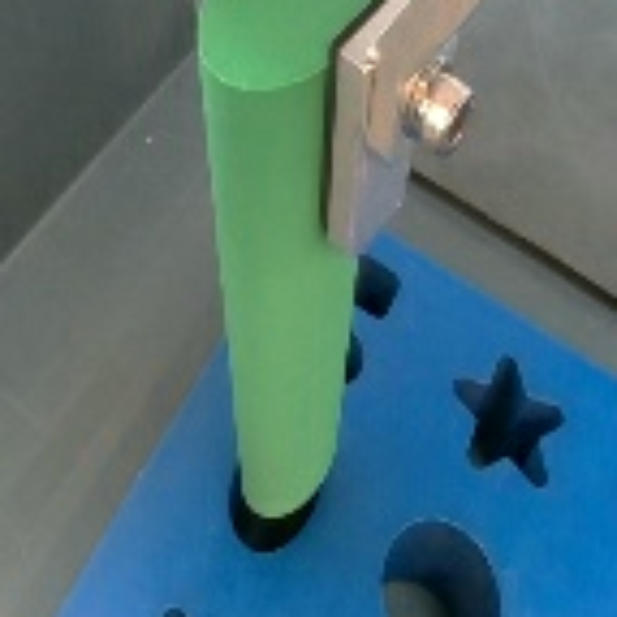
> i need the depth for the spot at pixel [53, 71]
0.349 metres
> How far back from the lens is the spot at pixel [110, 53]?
0.380 metres
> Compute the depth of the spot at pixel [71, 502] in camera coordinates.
0.293 metres
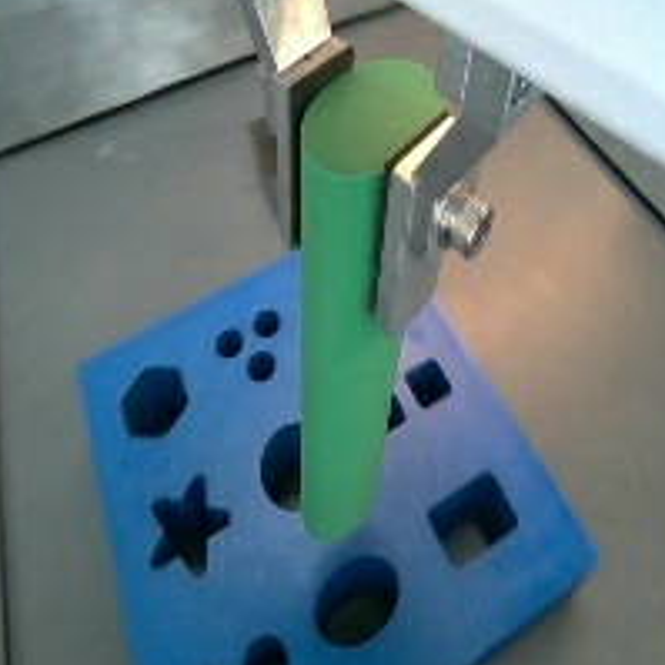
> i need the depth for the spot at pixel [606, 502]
0.333 metres
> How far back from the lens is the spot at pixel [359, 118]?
0.130 metres
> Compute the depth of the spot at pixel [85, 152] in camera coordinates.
0.524 metres
